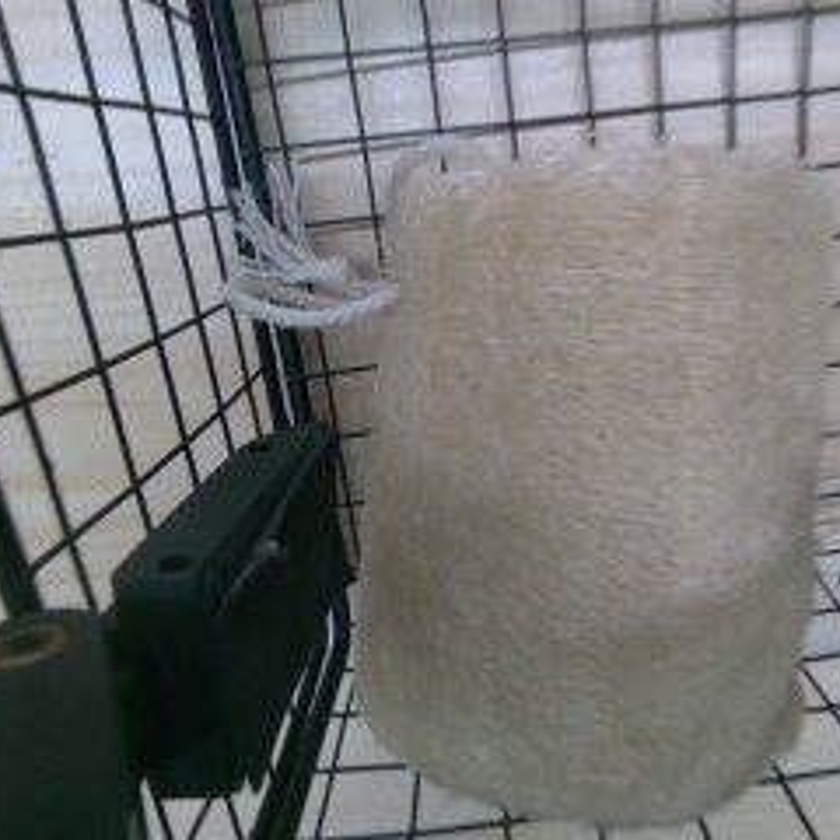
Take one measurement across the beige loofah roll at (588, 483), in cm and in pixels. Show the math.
Real size ~ 4.6 cm
Endpoints: (371, 468), (811, 499)
Size in pixels = sqrt((811 - 371)**2 + (499 - 468)**2) = 441 px
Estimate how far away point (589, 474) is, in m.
0.071
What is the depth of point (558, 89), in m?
0.131
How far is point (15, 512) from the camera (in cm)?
14.8
